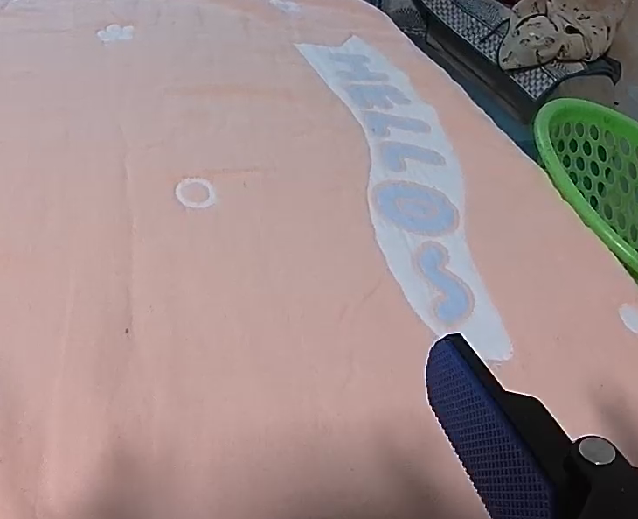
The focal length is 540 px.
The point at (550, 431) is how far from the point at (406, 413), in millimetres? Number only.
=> 164
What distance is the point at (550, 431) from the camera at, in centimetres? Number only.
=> 8.5
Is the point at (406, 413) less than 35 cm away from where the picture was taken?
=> yes
